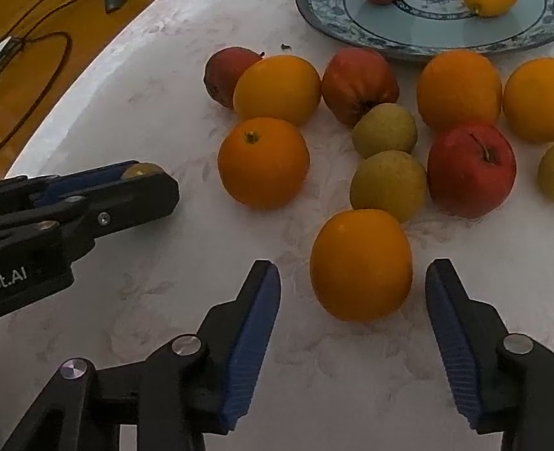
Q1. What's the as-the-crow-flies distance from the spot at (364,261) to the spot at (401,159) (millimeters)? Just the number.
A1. 39

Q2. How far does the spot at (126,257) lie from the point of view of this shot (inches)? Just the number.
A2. 6.8

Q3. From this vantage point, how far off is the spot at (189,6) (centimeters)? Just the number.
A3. 27.8

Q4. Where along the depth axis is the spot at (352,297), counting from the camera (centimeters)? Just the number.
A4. 10.7

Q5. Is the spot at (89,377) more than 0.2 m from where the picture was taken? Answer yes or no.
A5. No

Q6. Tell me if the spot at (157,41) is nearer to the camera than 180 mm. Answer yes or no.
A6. No

